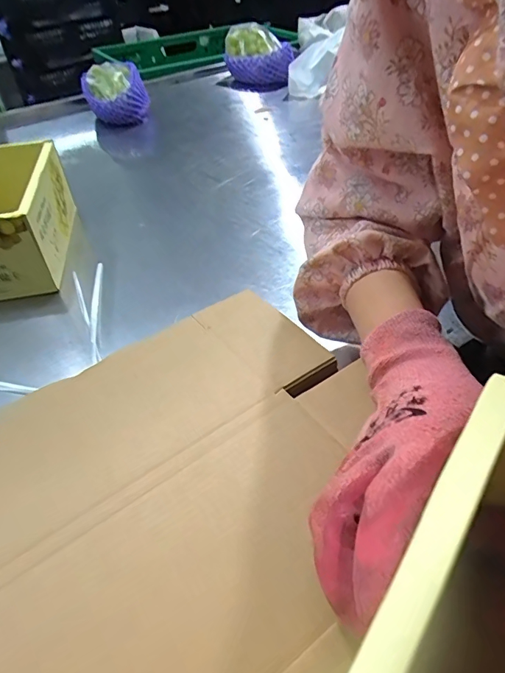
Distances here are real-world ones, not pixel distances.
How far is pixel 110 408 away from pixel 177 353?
6.3 centimetres

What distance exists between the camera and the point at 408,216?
286mm

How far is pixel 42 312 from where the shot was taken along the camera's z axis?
52.8cm

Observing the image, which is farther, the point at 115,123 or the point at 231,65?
the point at 231,65

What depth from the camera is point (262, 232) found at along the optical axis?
0.645 meters

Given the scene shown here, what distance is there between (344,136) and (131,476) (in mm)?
242

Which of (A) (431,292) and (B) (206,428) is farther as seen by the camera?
(A) (431,292)

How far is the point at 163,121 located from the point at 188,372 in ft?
2.954

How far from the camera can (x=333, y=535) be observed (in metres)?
0.170

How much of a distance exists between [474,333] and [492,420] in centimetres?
23.2

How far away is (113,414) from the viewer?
0.951ft

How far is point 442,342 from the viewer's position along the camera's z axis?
9.45 inches

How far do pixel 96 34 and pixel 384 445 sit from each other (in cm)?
249.3

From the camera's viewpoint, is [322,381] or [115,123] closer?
[322,381]

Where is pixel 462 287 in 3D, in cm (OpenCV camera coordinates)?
(15.4, -3.6, 32.2)

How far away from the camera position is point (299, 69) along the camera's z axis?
1067 millimetres

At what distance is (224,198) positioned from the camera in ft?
2.385

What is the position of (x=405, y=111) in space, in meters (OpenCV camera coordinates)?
(0.079, -0.116, 0.227)

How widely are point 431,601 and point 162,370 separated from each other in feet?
0.791

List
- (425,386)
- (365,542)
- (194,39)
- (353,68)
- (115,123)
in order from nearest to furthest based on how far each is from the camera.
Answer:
(365,542) → (425,386) → (353,68) → (115,123) → (194,39)

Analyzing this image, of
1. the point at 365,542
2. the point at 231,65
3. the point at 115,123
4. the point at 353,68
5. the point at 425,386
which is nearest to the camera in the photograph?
the point at 365,542

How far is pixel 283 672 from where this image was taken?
0.602ft

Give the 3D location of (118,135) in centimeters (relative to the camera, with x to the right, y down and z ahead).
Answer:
(-28.8, -43.0, 93.9)
